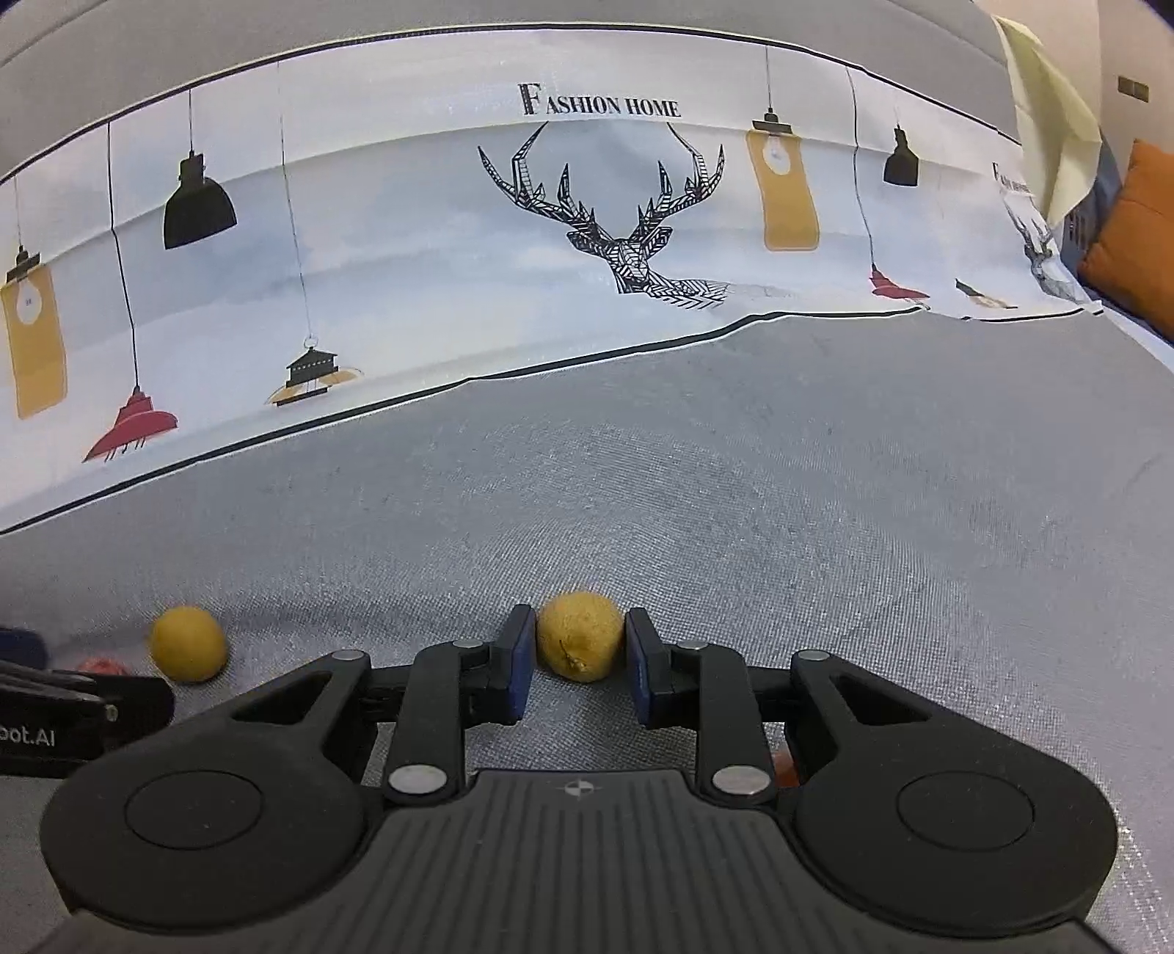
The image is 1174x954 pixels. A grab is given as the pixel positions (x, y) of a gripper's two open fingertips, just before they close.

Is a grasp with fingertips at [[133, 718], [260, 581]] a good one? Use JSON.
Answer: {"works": false, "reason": "blocked"}

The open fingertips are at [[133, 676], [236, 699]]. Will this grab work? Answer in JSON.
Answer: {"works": false, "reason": "slips"}

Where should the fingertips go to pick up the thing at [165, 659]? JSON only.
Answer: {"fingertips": [[147, 644], [252, 653]]}

